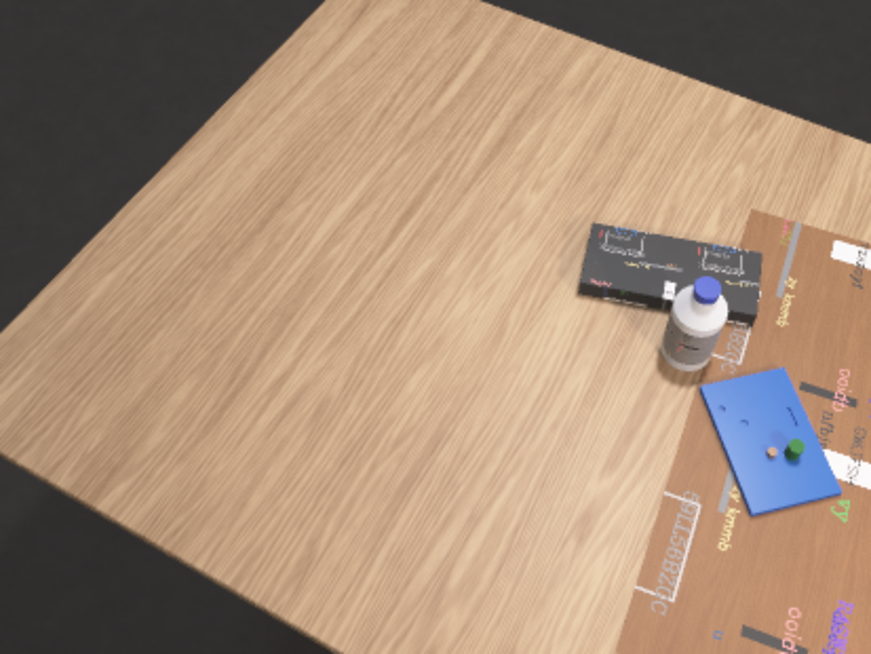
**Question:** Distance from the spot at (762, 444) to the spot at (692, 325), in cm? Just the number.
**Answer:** 16

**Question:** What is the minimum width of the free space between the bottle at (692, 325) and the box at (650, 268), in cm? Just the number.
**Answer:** 2

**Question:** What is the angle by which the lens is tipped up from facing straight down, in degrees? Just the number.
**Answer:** 32

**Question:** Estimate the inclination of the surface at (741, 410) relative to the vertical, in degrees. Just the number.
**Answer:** 89

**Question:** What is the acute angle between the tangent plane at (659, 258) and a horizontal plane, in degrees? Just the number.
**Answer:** 0

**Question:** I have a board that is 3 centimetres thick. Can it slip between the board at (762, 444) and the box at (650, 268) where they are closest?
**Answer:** Yes.

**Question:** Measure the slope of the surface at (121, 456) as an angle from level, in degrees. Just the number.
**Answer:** 0

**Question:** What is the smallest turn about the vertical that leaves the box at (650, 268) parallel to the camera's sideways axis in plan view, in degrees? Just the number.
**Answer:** 15

